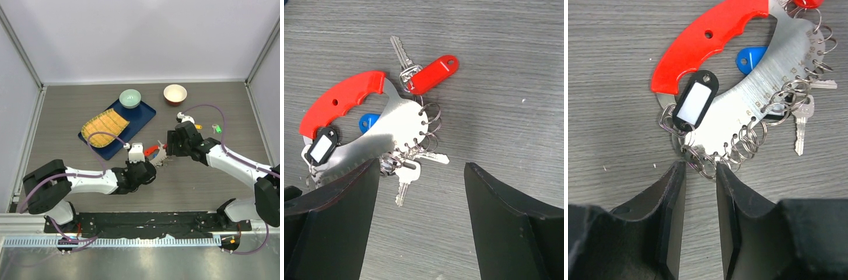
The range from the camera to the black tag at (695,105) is 166 mm.
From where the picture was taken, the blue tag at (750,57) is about 182 mm away.
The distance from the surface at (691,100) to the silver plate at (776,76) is 70 mm.
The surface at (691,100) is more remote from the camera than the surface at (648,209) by 89 mm.
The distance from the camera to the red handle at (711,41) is 168 mm.
